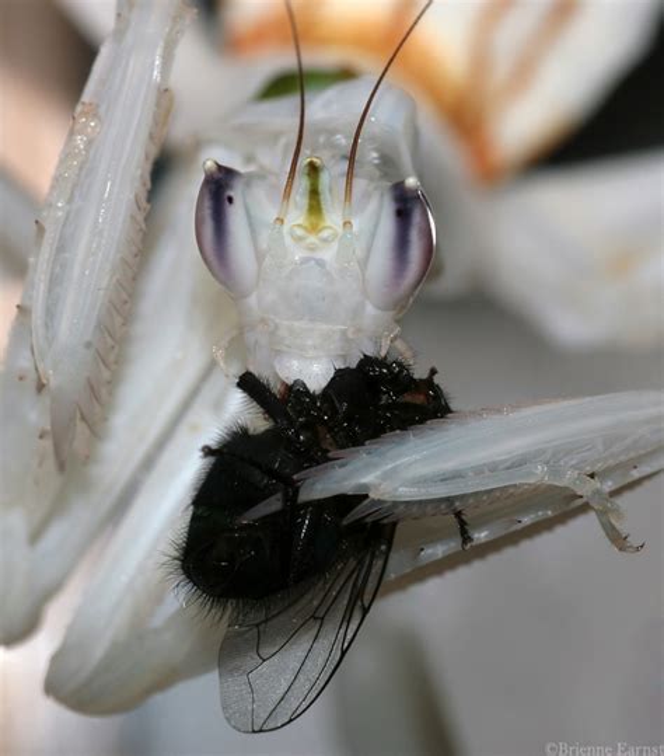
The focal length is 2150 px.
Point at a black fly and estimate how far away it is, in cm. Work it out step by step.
Position in the image: (293, 544)
Endpoints: (243, 730), (366, 356)
Apparent size = sqrt((366 - 243)^2 + (730 - 356)^2) = 394 px
Physical size: about 1.1 cm
Distance from the camera = focal length * physical size / apparent size = 2150 * 1.1 / 394 = 6.0 cm
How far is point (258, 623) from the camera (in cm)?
6.0
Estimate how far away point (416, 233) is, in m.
0.063
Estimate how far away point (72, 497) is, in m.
0.074
